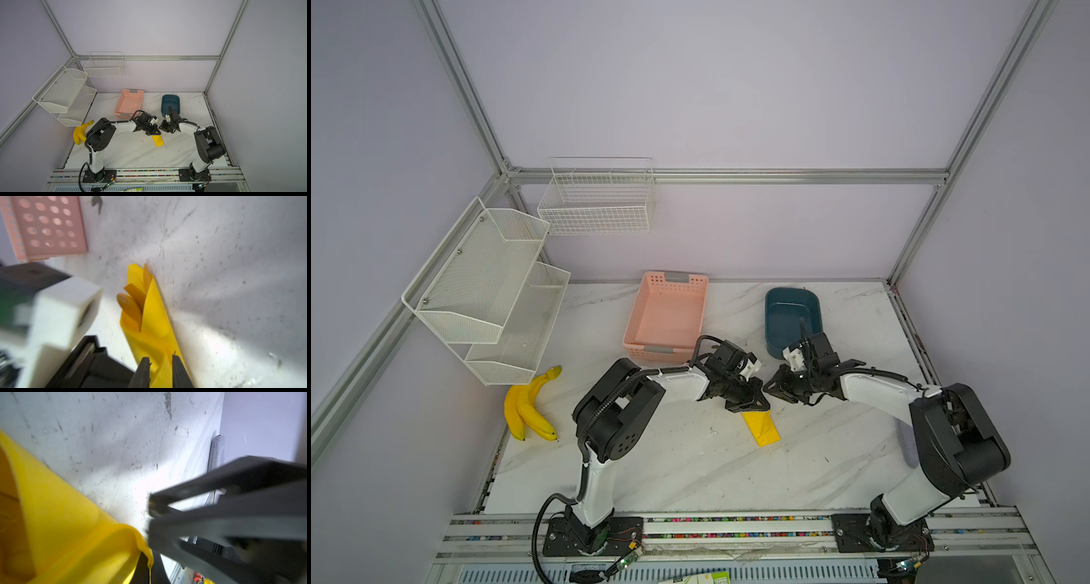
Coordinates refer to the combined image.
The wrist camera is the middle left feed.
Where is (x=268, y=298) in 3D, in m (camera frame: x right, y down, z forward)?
(0.073, 0.004, 0.076)

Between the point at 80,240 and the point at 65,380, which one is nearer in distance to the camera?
the point at 65,380

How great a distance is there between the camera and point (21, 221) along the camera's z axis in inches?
6.43

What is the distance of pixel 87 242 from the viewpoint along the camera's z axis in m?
0.228

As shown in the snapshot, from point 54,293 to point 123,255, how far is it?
11.5 centimetres

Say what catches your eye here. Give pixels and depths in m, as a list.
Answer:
- utensils (132, 303): 0.149 m

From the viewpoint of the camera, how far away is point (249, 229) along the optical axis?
7.5 cm

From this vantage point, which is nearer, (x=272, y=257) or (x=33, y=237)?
(x=272, y=257)

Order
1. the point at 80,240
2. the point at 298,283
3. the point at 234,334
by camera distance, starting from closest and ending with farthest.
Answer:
1. the point at 298,283
2. the point at 234,334
3. the point at 80,240

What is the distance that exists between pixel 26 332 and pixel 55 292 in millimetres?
24

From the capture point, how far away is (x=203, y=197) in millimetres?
88

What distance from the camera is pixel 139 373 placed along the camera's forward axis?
7.5cm

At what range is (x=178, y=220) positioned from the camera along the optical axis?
0.105 metres

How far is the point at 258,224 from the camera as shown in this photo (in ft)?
0.236

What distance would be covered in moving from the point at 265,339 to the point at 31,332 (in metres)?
0.138

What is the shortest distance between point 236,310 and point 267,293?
0.070 ft

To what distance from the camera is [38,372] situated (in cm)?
7.8

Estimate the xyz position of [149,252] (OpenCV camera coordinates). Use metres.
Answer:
(-0.004, -0.040, 0.135)
